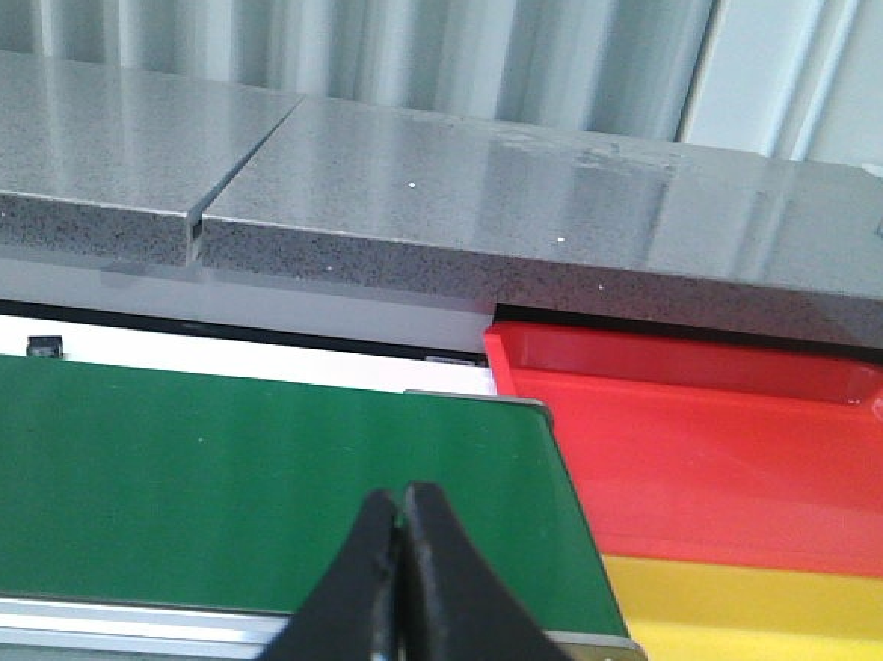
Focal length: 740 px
If this photo were printed on thin paper, held up to a light and viewed from the back, on which side would the yellow tray seen at <764, 640> be: right or left? Left
If the robot grabbed at the view's centre and missed the red tray seen at <704, 435>, which way should the next attempt move, left or right? Right
